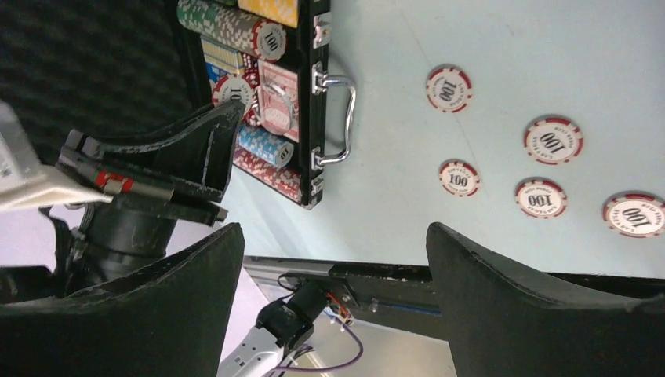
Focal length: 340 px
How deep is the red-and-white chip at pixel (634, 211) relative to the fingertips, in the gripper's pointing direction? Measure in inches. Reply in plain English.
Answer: Roughly 2.7 in ahead of the tips.
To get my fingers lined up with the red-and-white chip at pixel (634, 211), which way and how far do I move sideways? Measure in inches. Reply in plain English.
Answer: Estimate: 9.0 in to the right.
